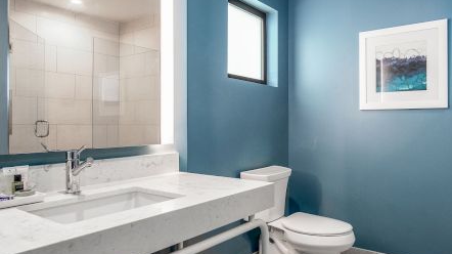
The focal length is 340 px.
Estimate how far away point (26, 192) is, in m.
1.146
